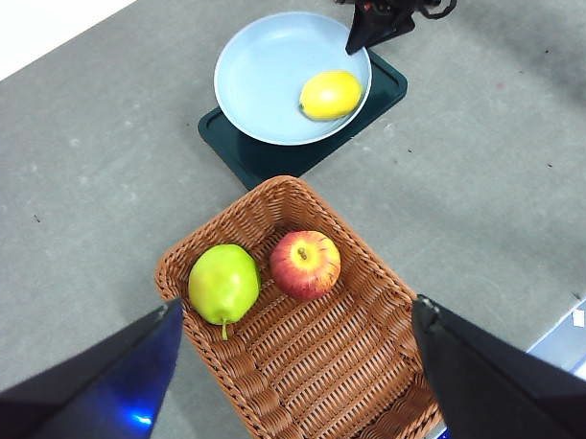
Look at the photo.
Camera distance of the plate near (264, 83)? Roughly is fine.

It's 621 mm away.

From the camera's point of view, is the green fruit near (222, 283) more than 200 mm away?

yes

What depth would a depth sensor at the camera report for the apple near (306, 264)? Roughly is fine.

Estimated at 437 mm.

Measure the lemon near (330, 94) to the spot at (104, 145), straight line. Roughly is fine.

About 335 mm, straight-line.

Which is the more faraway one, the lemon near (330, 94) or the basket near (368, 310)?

Farther: the lemon

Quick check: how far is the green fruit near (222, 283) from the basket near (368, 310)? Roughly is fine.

Around 161 mm, point to point.

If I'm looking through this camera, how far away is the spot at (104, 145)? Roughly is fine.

Roughly 638 mm from the viewpoint.

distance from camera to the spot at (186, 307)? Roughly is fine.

The depth is 455 mm.

